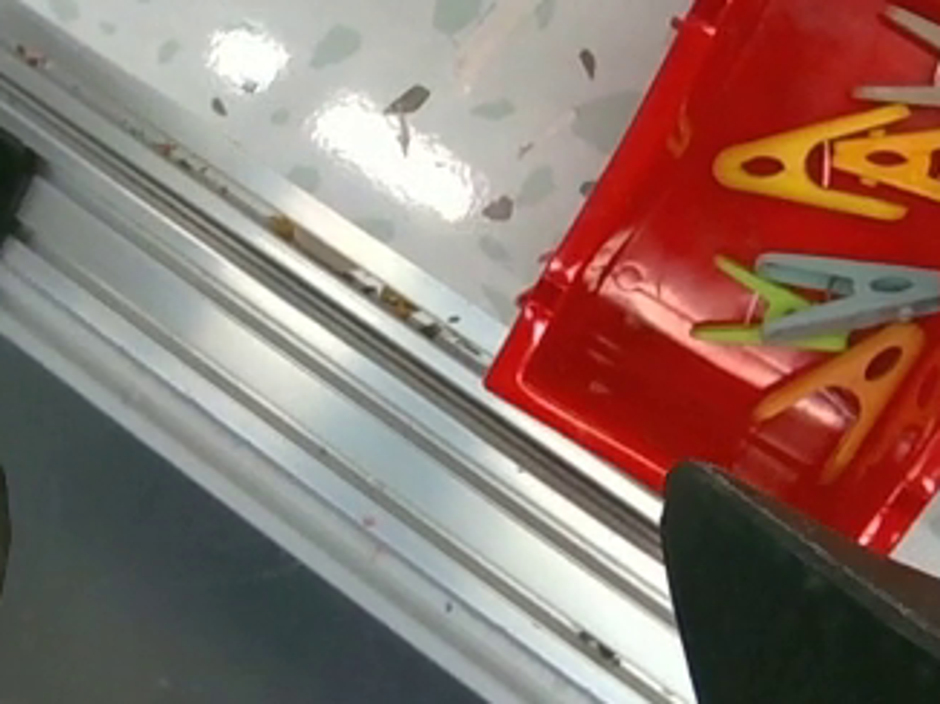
1. Which half of the picture would contain the yellow clip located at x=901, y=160, right or left, after a flip that keeps the top and bottom edges where they are?
left
2. Which way should the yellow clip slide to reach the nearer side edge of the photo, left or right?
right
